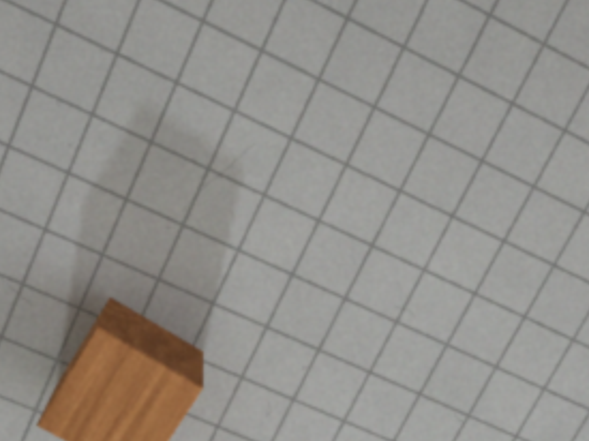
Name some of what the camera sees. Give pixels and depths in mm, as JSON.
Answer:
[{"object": "cube", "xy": [125, 390], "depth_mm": 291}]

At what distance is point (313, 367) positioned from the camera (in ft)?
1.133

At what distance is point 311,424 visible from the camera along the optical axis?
0.349 m

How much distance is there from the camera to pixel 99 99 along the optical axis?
31.9 cm

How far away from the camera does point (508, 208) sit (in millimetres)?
344

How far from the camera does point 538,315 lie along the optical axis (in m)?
0.353
